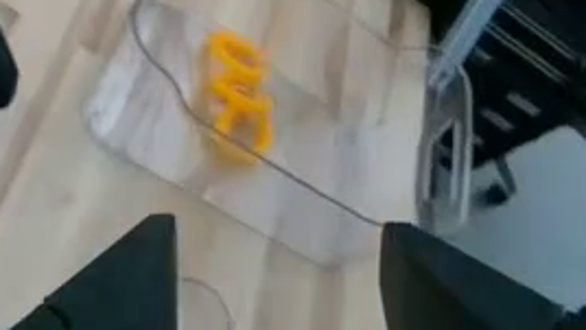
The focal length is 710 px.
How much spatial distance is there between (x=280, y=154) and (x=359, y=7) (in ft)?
0.73

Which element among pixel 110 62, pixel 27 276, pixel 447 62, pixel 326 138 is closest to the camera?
pixel 27 276

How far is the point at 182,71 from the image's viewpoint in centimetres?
52.9

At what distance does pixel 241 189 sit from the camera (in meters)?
0.52

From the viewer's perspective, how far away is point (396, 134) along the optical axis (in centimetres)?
65.5

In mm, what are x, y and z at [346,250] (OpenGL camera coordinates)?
(39, -65, -555)

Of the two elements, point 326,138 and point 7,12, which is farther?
point 326,138

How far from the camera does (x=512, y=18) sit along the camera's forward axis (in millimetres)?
780

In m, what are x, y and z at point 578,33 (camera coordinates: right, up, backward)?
(0.331, 0.155, -0.854)

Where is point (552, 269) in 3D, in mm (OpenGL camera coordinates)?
(730, -295, -2109)

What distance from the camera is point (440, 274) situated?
0.09m

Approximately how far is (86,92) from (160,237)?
395mm

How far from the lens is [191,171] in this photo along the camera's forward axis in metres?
0.49

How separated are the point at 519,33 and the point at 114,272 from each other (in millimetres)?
780

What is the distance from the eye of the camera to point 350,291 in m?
0.54

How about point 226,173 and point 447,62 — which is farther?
point 447,62

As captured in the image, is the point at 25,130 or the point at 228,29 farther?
the point at 228,29

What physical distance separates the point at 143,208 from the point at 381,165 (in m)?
0.24

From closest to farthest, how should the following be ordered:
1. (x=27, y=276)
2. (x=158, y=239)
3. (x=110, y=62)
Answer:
(x=158, y=239)
(x=27, y=276)
(x=110, y=62)

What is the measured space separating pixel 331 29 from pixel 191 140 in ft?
0.72

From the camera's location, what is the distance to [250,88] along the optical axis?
550 millimetres

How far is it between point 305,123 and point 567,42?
0.40m

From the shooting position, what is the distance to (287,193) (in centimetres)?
54.2
